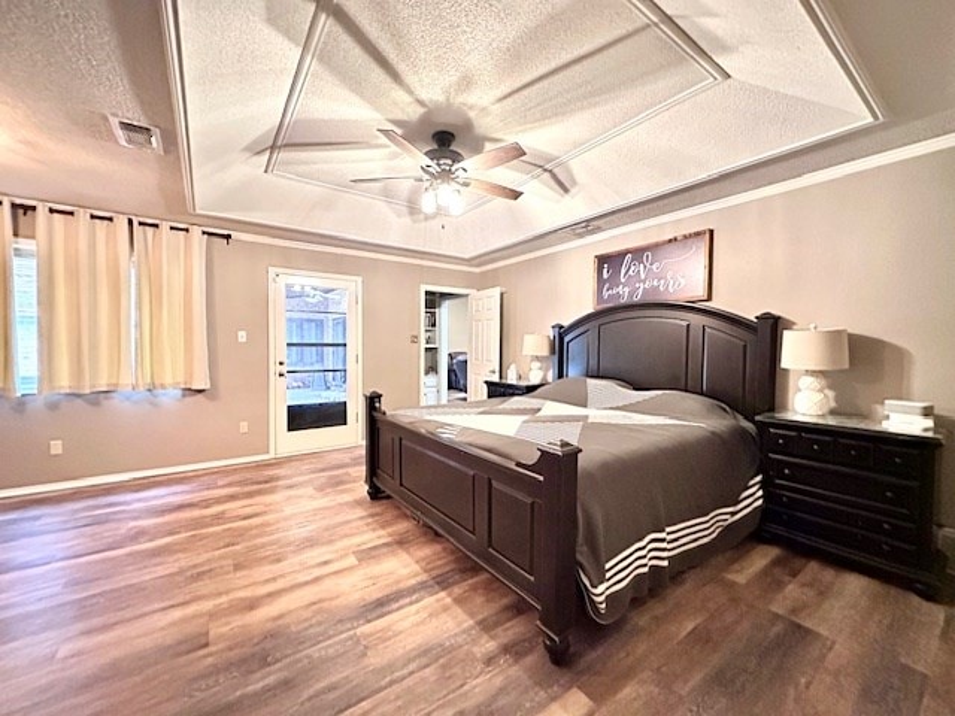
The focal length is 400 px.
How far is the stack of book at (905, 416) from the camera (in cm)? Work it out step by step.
Endpoints: (883, 413), (934, 417)
Physical span: about 28.7 cm
Span in pixels = sqrt((934 - 883)^2 + (417 - 413)^2) = 51 px
Distance from the camera = focal length * physical span / span in pixels = 400 * 28.7 / 51 = 225.1 cm
